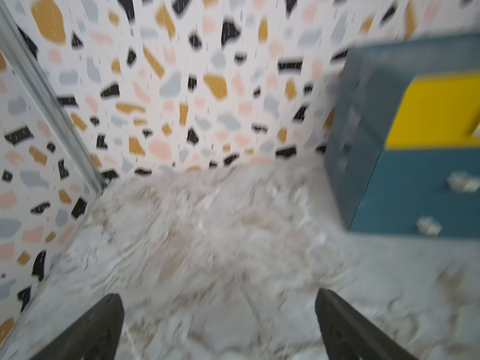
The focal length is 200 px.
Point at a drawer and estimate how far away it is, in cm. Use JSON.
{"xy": [445, 103], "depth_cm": 20.6}
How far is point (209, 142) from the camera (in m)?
0.51
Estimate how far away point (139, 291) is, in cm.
29.9
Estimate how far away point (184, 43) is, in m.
0.39
